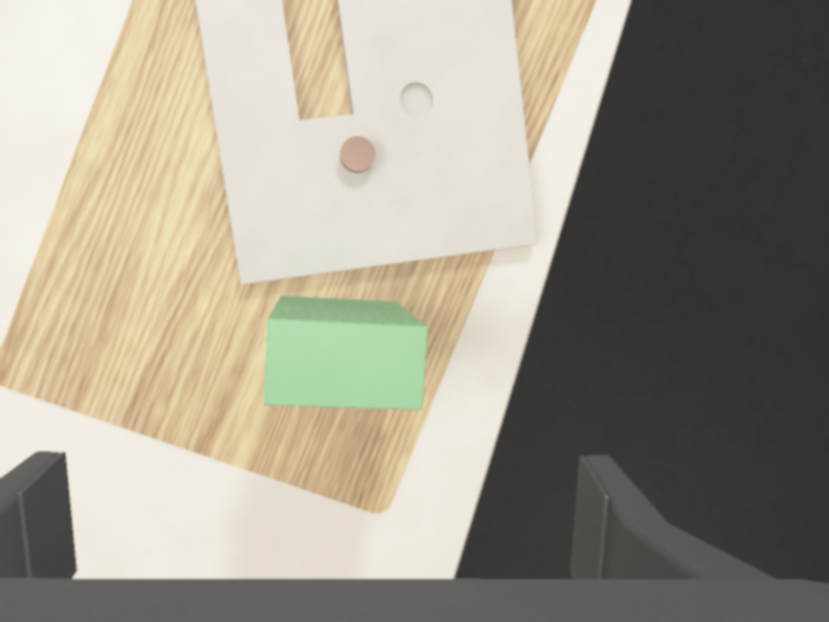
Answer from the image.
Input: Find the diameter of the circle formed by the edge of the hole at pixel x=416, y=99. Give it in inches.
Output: 0.9
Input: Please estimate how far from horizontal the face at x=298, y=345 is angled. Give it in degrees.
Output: 0
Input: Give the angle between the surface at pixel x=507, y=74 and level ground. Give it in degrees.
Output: 0
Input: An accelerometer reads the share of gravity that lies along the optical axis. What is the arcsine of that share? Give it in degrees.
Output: 80
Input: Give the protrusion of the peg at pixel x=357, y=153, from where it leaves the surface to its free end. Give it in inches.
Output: 0.4
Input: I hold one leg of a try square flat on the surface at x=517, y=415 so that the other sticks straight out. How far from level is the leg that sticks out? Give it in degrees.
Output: 90
